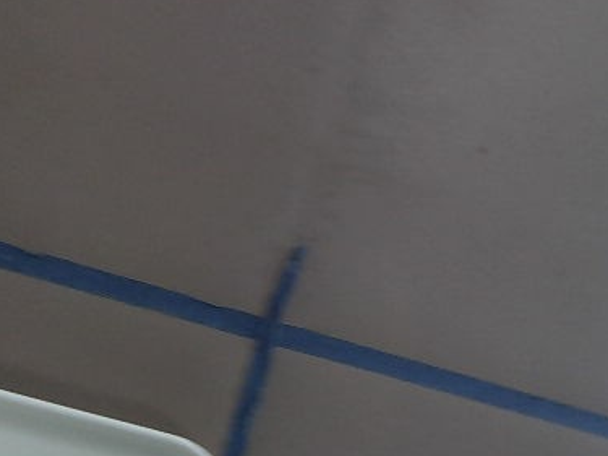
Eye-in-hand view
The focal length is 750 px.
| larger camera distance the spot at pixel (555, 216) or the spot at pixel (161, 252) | The spot at pixel (555, 216). |
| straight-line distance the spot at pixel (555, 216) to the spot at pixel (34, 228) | 24.2cm. |
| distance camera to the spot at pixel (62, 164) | 29.7cm. |
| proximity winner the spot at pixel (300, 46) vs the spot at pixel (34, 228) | The spot at pixel (34, 228). |
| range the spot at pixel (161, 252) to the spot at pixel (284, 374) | 7.2cm. |
